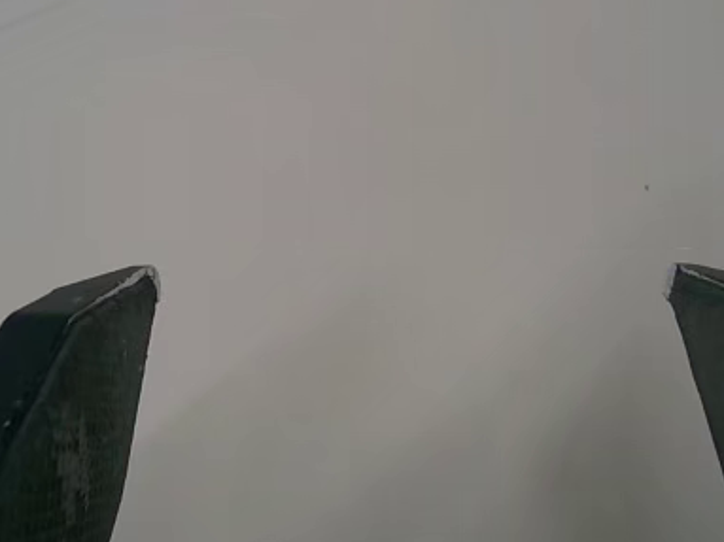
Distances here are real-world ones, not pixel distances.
- Please determine how far apart the spot at pixel (554, 527) and the spot at pixel (717, 401) are.
- 32 mm.
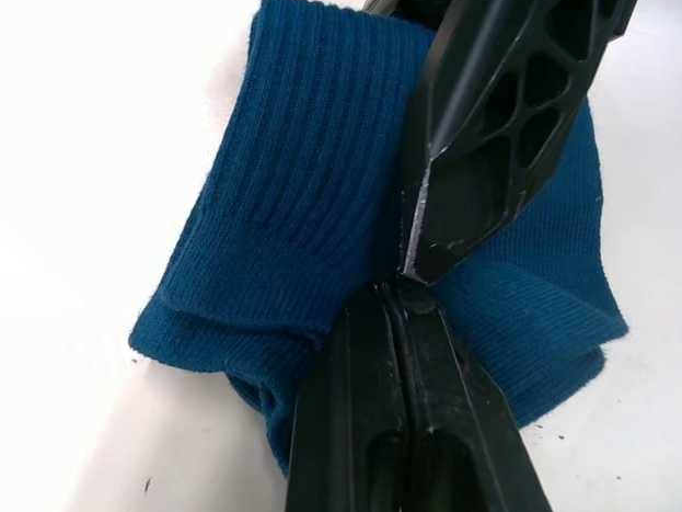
- Please determine how far apart the spot at pixel (211, 452) and the spot at pixel (644, 189) are.
- 135 mm.
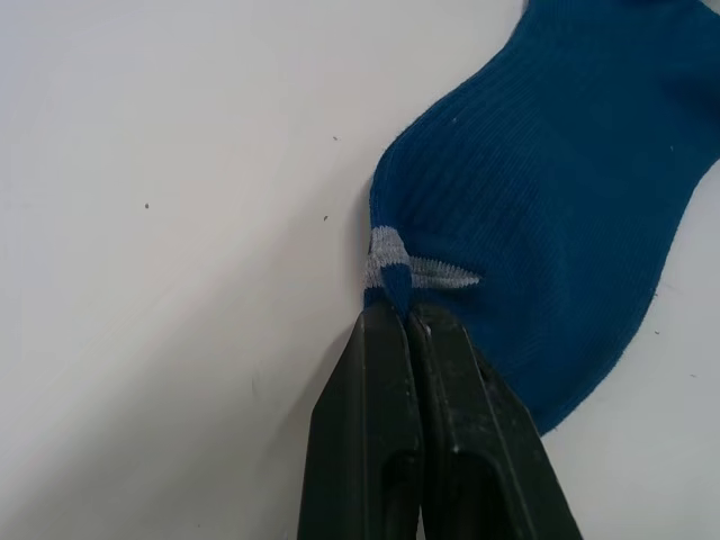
- Please determine how far apart the spot at pixel (576, 286) and the spot at pixel (431, 308) are.
- 48 mm.
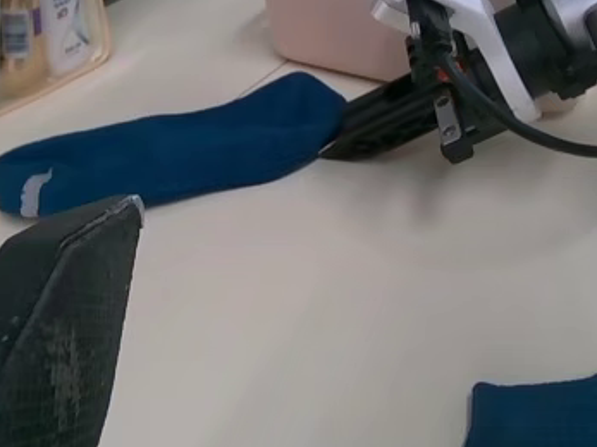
- Please determine how far apart the spot at pixel (551, 198) and the spot at pixel (365, 66) are.
- 152 mm.
